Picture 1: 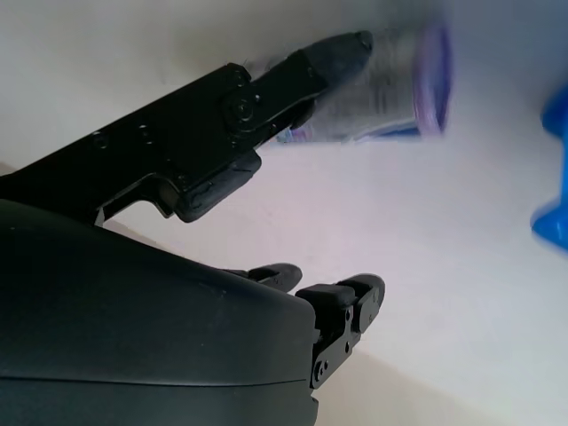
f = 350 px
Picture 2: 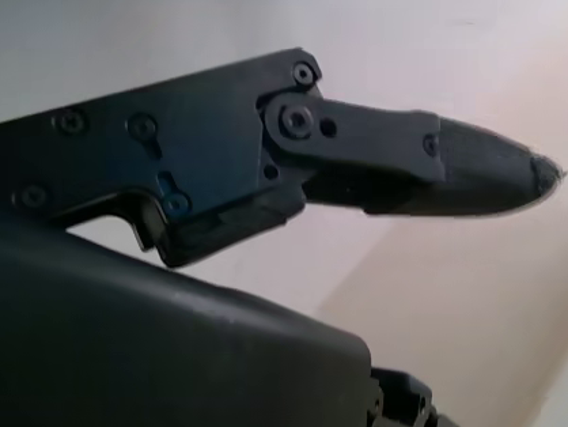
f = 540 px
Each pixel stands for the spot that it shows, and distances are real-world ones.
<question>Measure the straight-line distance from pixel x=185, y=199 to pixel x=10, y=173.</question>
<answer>2.2cm</answer>
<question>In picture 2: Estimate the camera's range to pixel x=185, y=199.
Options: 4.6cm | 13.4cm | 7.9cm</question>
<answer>7.9cm</answer>
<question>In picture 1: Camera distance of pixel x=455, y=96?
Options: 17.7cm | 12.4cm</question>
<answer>17.7cm</answer>
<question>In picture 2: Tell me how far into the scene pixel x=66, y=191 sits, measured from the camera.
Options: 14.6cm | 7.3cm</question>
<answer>7.3cm</answer>
